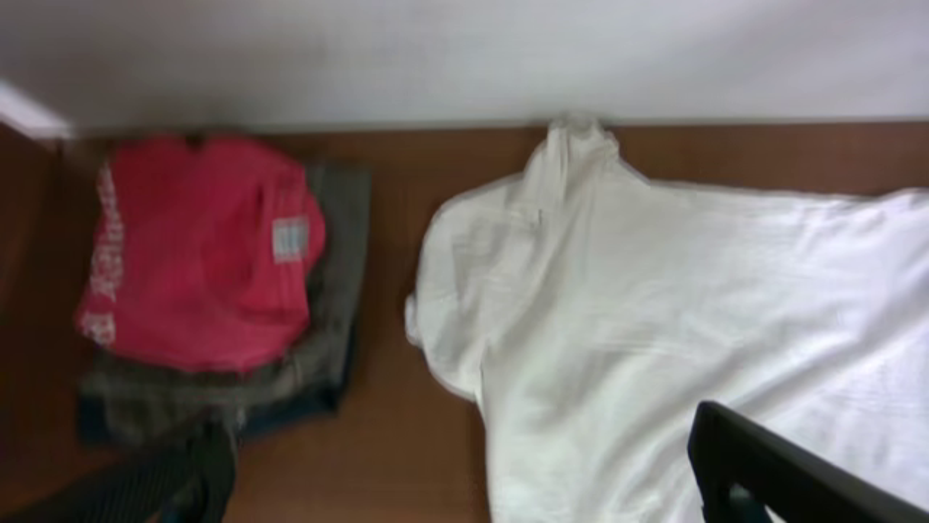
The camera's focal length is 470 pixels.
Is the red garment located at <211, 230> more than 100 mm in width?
yep
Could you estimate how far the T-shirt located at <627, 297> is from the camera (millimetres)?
About 493 mm.
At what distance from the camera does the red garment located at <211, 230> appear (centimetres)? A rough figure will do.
44 cm, roughly.
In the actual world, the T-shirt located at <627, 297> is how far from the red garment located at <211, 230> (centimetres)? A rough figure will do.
About 42 cm, straight-line.
